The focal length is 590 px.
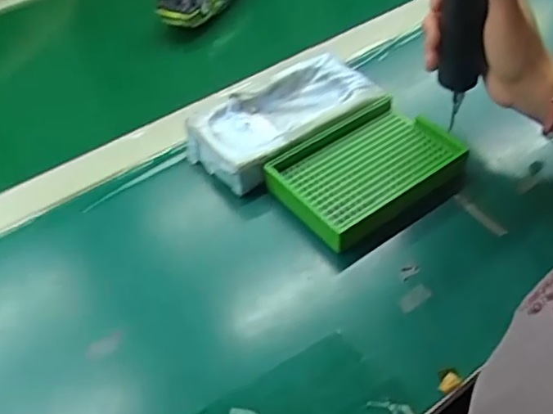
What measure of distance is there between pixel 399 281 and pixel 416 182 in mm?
80

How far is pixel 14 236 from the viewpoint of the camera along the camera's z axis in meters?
0.46

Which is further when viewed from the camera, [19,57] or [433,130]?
[19,57]

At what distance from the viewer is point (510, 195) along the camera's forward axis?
1.504 feet

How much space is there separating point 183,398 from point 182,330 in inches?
4.08

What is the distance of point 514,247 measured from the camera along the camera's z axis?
1.403ft

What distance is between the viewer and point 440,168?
17.93 inches

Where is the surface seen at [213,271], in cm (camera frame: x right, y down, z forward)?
(-6.8, 6.9, 63.3)

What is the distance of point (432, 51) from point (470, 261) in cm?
16.2

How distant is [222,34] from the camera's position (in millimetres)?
667

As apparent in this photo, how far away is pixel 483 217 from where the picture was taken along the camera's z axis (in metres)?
0.44

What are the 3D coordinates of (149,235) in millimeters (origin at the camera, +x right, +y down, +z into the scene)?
(-117, 26, 545)

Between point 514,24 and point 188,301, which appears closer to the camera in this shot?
point 514,24

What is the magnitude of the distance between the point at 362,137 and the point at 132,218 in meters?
0.21

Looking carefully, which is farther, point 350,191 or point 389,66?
point 389,66

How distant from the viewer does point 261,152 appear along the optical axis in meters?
0.46

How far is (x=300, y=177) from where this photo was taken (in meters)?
0.46

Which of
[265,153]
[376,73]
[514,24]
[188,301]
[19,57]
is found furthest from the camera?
[19,57]

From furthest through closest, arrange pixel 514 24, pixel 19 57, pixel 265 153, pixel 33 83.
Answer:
pixel 33 83, pixel 19 57, pixel 265 153, pixel 514 24

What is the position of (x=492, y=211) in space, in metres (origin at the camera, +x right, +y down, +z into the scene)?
(0.162, 0.003, 0.446)

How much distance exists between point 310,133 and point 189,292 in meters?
0.25

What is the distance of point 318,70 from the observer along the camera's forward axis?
20.63 inches

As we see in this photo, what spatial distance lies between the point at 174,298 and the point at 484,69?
0.38 m
